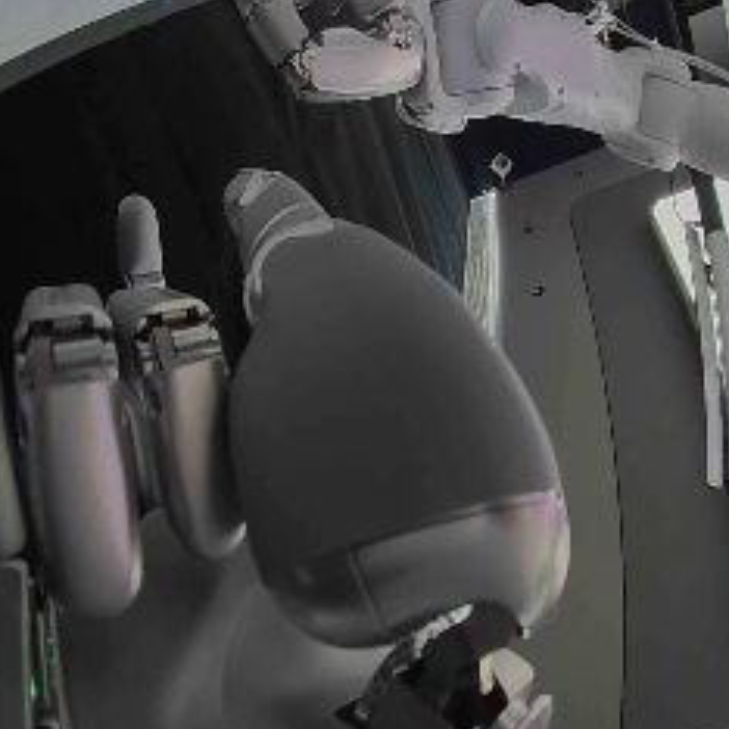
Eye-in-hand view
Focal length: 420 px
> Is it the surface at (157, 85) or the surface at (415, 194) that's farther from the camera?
the surface at (415, 194)
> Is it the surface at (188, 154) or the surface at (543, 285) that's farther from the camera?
the surface at (543, 285)
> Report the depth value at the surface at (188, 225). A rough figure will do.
0.66 m
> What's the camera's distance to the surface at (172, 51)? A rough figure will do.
0.61 m
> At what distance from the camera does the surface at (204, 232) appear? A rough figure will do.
0.70 m
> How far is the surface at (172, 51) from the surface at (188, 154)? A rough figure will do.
0.17 m
